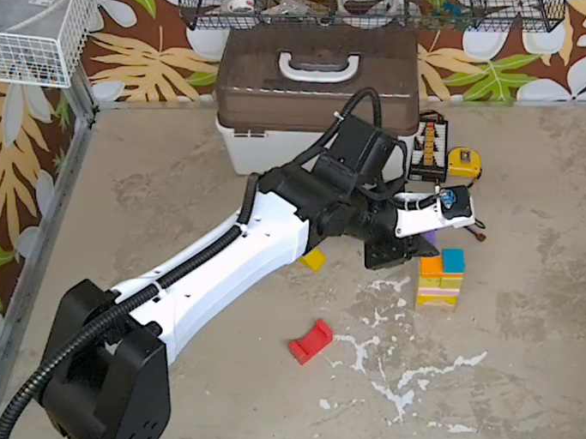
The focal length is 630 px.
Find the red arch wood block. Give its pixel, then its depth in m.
(305, 350), 0.898 m
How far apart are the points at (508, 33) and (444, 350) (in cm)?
57.5
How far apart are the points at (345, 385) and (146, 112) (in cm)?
69.6
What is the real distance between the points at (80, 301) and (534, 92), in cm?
98.8
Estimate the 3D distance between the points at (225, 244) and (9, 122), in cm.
65.7
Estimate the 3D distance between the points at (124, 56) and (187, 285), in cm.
79.8
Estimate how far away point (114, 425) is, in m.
0.45
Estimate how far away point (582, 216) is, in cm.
107.4
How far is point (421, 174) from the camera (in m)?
1.11
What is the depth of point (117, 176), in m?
1.13
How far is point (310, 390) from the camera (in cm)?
89.2
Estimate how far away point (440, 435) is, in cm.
84.6
